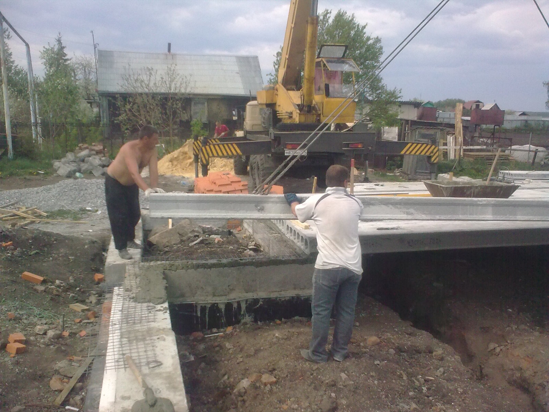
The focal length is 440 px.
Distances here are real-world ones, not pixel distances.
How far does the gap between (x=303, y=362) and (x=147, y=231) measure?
3.75 meters

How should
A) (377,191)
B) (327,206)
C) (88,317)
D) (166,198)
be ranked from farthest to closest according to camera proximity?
(377,191) → (88,317) → (166,198) → (327,206)

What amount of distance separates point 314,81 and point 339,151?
2.08 meters

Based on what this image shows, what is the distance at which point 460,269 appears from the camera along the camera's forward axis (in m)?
5.72

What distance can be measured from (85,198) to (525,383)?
9473mm

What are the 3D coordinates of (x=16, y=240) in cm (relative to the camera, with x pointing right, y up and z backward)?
(-338, -46, -575)

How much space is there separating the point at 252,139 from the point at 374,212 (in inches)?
273

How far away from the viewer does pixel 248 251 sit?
19.1ft

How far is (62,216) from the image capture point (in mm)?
8797

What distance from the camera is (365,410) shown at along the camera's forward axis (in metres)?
3.03

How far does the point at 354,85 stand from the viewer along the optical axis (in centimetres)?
997

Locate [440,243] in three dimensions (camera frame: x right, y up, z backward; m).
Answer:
(1.79, -0.41, -4.74)

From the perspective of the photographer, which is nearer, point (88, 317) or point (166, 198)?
point (166, 198)

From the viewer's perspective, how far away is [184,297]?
459 cm

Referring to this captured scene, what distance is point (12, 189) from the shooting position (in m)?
12.0

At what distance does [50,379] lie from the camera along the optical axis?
3.51 m

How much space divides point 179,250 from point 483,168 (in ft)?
49.0

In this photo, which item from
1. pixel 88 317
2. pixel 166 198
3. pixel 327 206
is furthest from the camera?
pixel 88 317

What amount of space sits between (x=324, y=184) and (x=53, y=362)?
7559 millimetres

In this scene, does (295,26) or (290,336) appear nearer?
(290,336)

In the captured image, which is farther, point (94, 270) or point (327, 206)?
point (94, 270)

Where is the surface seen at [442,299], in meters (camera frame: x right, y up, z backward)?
(2.01, -1.13, -5.27)

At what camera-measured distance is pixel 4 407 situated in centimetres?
311
